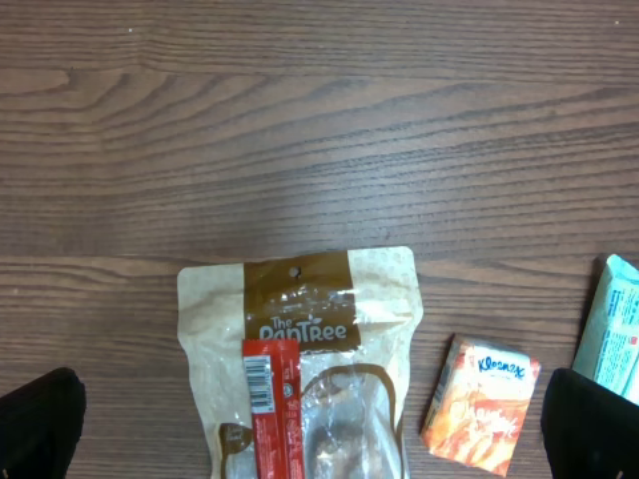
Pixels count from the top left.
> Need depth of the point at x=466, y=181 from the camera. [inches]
11.5 in
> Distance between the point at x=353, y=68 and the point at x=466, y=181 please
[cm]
10.7 cm
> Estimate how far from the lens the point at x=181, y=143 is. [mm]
283 mm
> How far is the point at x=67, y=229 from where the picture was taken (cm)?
27.9 cm
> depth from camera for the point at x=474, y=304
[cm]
29.4 cm
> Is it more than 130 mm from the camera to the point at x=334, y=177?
yes
